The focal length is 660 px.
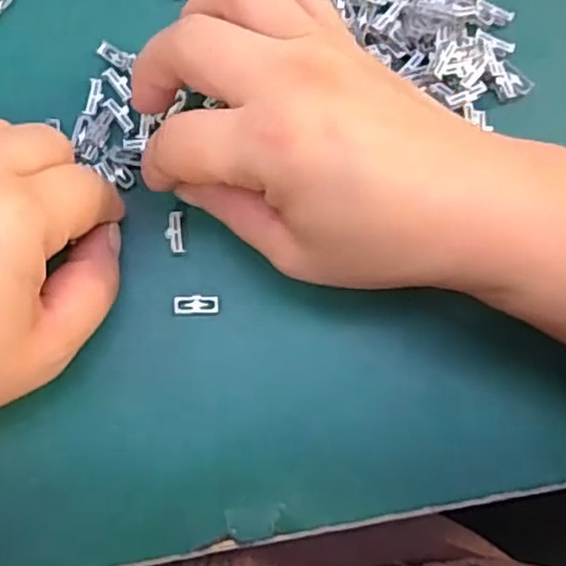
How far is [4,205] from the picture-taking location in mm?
169

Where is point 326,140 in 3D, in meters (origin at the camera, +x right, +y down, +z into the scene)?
(0.011, -0.040, 0.185)

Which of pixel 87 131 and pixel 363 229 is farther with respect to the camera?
pixel 87 131

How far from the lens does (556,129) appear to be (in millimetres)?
288

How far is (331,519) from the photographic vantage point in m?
0.247

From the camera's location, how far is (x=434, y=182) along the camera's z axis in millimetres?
195

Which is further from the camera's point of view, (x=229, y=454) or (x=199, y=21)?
(x=229, y=454)

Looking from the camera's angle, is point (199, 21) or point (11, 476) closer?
point (199, 21)

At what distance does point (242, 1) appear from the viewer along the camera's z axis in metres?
0.199

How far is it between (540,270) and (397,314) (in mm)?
67

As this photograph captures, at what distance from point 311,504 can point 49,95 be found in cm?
18.6

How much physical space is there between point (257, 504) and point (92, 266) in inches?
4.00

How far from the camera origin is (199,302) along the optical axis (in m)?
0.247

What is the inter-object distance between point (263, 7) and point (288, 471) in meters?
0.158

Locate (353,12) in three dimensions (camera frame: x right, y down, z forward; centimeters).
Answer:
(2.8, -11.5, 27.6)

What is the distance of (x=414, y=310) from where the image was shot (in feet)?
0.870

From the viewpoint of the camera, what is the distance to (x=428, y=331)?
0.264 meters

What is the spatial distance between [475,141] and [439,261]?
0.039 metres

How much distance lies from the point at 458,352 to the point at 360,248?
0.083 m

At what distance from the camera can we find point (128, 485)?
0.239 m

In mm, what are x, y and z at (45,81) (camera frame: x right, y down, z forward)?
(-100, -85, 258)
